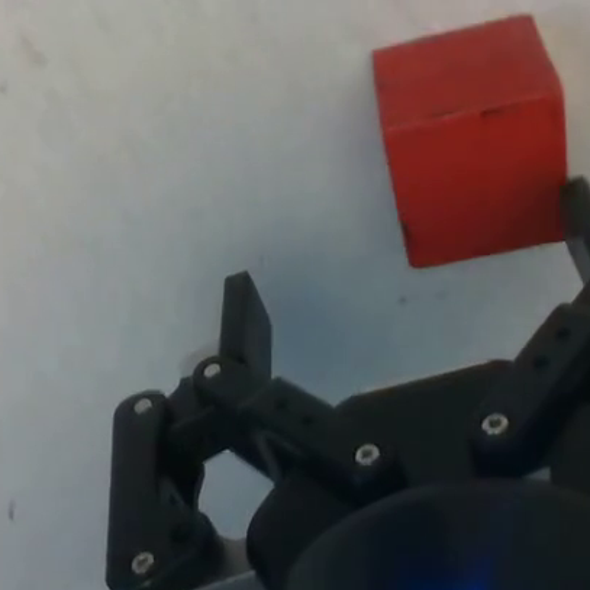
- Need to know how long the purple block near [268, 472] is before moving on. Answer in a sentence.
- There isn't a purple block in this view.
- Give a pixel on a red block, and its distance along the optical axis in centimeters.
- [473, 139], 24.0 centimetres
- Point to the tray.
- This photo doesn't show any tray.
